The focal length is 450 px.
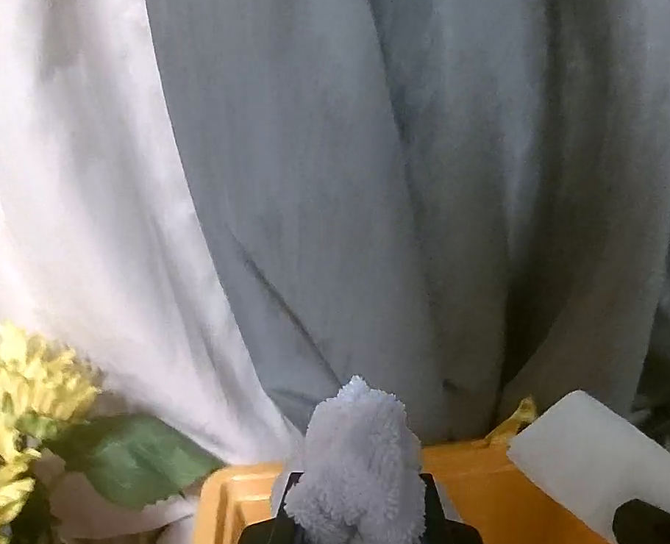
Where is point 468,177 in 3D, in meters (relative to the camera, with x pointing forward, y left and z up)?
(0.265, -0.080, 0.060)

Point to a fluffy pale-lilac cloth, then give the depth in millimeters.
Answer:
(358, 491), 79 millimeters

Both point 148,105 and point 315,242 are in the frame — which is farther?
point 148,105

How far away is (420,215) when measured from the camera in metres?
0.268

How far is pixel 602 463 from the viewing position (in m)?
0.128

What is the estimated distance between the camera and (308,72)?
0.753ft

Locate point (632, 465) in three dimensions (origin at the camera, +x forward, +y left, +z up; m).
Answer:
(0.120, -0.103, -0.061)

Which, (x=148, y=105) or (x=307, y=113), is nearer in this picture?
(x=307, y=113)

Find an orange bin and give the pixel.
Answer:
(520, 484)

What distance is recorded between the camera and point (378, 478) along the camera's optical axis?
8.1 centimetres

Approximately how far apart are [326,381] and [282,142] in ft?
0.502

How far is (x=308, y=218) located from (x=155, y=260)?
12.7 cm

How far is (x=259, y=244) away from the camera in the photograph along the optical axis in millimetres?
269

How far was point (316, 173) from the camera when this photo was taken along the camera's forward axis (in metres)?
0.242

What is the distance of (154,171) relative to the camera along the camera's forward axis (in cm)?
31.4

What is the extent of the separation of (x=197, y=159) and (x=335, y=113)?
104 mm

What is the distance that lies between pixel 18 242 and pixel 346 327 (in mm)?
219

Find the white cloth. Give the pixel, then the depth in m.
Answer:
[601, 462], 0.128 m

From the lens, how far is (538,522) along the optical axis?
0.263 metres

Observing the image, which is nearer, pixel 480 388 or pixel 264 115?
pixel 264 115
